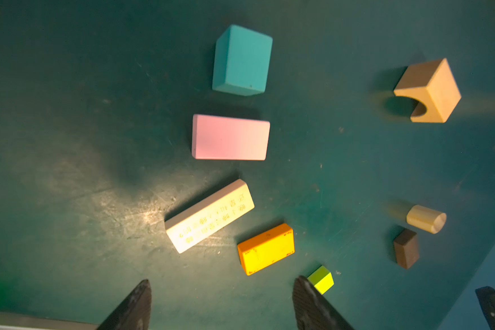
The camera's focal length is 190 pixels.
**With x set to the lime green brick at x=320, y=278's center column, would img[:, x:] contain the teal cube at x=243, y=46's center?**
no

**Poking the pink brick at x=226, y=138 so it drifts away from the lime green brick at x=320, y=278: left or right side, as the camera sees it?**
right

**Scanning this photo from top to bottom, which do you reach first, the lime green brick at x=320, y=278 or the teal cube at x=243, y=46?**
the teal cube

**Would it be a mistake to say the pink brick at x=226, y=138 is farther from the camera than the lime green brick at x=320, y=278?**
yes

